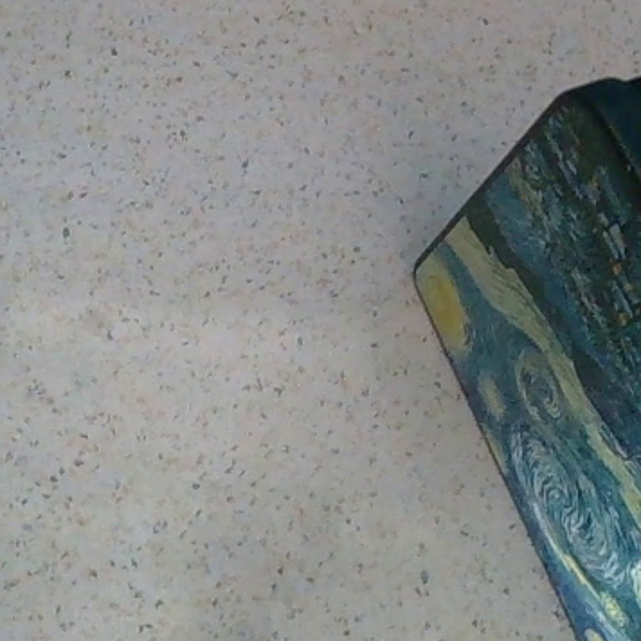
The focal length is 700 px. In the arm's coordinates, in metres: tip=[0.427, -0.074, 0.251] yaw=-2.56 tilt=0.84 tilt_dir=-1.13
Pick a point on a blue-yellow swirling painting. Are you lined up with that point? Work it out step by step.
Blue-yellow swirling painting: pixel (605, 391)
Going straight down, the gripper lands at: (255, 509)
Gap right in the picture ≈ 0.107 m
Gap up in the picture ≈ 0.036 m
Picture right, in the arm's axes = (cos(yaw), sin(yaw)) = (cos(-2.56), sin(-2.56)) = (-0.836, -0.549)
Picture up, in the arm's axes = (-sin(yaw), cos(yaw)) = (0.549, -0.836)
Move = gap right × picture right + gap up × picture up = 0.107 × (-0.836, -0.549) + 0.036 × (0.549, -0.836) = (-0.070, -0.089) m
New position = tip + move = (0.427, -0.074) + (-0.070, -0.089) = (0.357, -0.163) m
Distance to move = √((-0.070)² + (-0.089)²) = 0.113 m
Lined up (within 0.02 m)? 0.113 ≥ 0.02, so no
